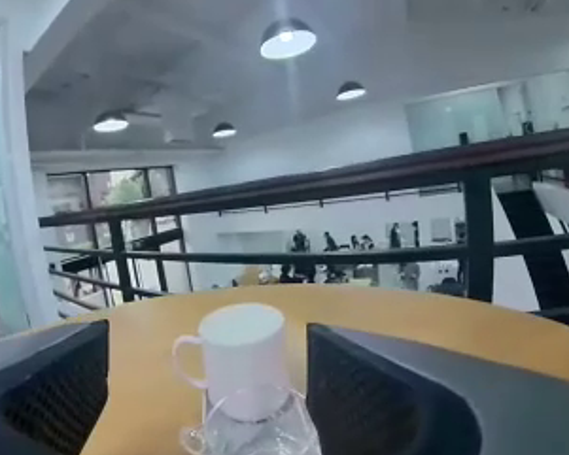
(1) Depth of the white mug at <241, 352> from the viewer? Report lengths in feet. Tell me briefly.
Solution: The white mug at <241, 352> is at a depth of 0.8 ft.
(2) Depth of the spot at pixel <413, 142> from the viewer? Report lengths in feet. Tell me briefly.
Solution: The spot at pixel <413, 142> is at a depth of 18.1 ft.
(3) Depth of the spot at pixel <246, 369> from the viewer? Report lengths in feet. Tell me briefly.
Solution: The spot at pixel <246, 369> is at a depth of 0.8 ft.
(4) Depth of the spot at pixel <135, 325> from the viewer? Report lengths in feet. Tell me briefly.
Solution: The spot at pixel <135, 325> is at a depth of 1.6 ft.
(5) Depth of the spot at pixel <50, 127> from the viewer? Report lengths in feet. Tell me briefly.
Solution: The spot at pixel <50, 127> is at a depth of 10.8 ft.
